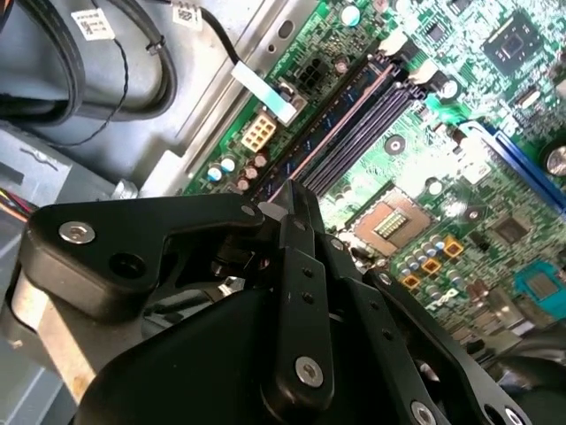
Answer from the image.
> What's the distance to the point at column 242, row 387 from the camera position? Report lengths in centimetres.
I'd estimate 6.2 centimetres.
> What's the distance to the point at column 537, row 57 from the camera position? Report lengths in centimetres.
I'd estimate 17.6 centimetres.
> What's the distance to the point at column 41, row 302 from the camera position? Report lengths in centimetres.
I'd estimate 6.5 centimetres.
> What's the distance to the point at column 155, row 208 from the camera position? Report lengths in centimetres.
I'd estimate 8.8 centimetres.
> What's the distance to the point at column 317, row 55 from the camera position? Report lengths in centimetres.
I'd estimate 17.5 centimetres.
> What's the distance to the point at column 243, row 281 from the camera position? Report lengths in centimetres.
I'd estimate 11.1 centimetres.
